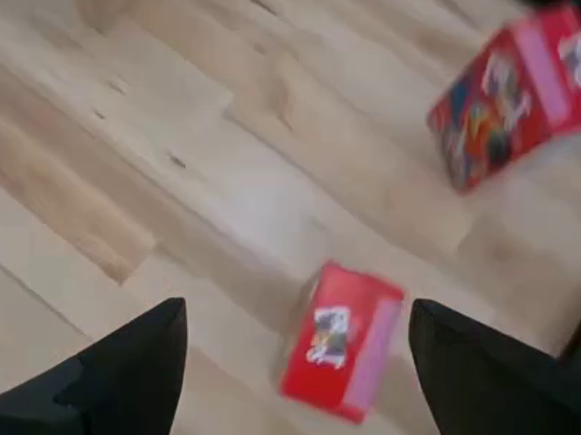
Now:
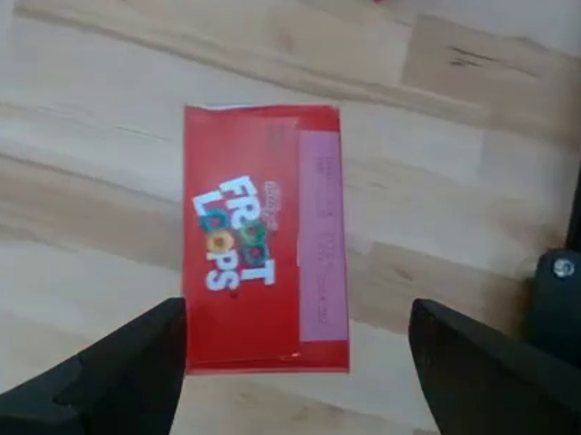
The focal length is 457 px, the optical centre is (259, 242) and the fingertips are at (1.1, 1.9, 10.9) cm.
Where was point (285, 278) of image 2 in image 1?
[346, 368]
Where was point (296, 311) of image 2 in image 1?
[349, 385]
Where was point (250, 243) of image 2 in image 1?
[335, 343]
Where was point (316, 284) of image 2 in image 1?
[361, 376]
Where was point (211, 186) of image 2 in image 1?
[327, 306]
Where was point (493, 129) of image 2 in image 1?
[505, 307]
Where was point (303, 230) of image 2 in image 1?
[366, 345]
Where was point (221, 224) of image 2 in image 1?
[324, 328]
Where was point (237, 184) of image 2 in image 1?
[340, 311]
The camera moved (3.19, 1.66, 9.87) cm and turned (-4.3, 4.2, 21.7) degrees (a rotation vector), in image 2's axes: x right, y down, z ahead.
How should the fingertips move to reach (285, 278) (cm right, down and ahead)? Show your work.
Match in image 1: (346, 368)
Lens distortion: small
Corrected for the turn = (346, 368) rotated by (4.3, -4.2, -21.7) degrees = (344, 298)
Disparity in x = 344 - 285 = 59 px
Pixels from centre = 344 - 259 = 85 px
Depth = (focal length * move right - pixels from centre * move ahead) / disparity = (457 * 3.19 - 85 * 9.87) / 59 = (1457.83 - 838.95) / 59 = 618.88 / 59 = 10.5 cm
Right of the camera = (x - centre x) * depth / focal length = (285 - 259) * 10.5 / 457 = 0.6 cm
Down from the camera = (y - centre y) * depth / focal length = (278 - 242) * 10.5 / 457 = 0.8 cm
Offset = (right, down, depth) - fingertips = (0.6, 0.8, 10.5) - (1.1, 1.9, 10.9) = (-0.5, -1.1, -0.4) cm
Between the fingers? maybe
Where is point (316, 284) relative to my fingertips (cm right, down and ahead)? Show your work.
Match in image 1: (361, 376)
Lens distortion: small
Corrected for the turn = (361, 376) rotated by (4.3, -4.2, -21.7) degrees = (360, 299)
Disparity in x = 360 - 316 = 44 px
Pixels from centre = 360 - 259 = 101 px
Depth = (focal length * move right - pixels from centre * move ahead) / disparity = (457 * 3.19 - 101 * 9.87) / 44 = (1457.83 - 996.87) / 44 = 460.96 / 44 = 10.5 cm
Right of the camera = (x - centre x) * depth / focal length = (316 - 259) * 10.5 / 457 = 1.3 cm
Down from the camera = (y - centre y) * depth / focal length = (284 - 242) * 10.5 / 457 = 1.0 cm
Offset = (right, down, depth) - fingertips = (1.3, 1.0, 10.5) - (1.1, 1.9, 10.9) = (0.2, -0.9, -0.4) cm
Between the fingers? yes
